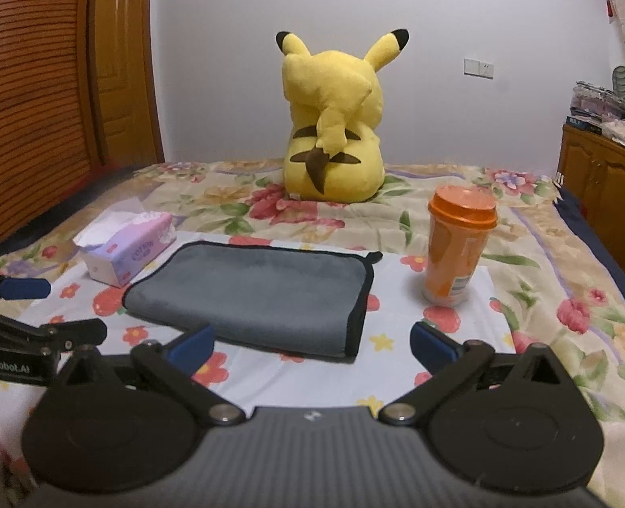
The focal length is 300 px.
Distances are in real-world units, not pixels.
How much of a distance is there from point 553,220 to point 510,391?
0.767m

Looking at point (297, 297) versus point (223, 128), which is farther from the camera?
point (223, 128)

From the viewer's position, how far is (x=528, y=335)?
29.3 cm

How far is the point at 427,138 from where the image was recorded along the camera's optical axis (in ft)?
4.678

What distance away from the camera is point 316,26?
122.8cm

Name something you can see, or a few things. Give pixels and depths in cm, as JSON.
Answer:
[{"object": "wooden door", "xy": [123, 80], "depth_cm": 126.1}, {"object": "orange lidded cup", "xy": [457, 249], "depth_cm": 28.9}]

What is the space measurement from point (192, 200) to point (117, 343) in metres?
0.508

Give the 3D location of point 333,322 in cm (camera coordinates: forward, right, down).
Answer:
(28.3, 2.1, 6.6)

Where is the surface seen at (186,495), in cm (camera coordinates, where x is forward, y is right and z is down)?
(3.1, -2.0, 3.7)

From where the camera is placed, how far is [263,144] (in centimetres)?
164.7

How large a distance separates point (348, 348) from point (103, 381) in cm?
23.2

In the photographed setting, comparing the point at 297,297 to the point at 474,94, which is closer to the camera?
the point at 297,297

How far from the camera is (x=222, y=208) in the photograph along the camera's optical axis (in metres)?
0.649

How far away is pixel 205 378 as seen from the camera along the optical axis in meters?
0.256

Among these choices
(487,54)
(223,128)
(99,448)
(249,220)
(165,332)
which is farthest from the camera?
(223,128)

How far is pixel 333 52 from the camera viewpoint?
0.561m

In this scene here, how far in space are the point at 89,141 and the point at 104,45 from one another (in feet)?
3.092

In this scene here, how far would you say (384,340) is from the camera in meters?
0.297
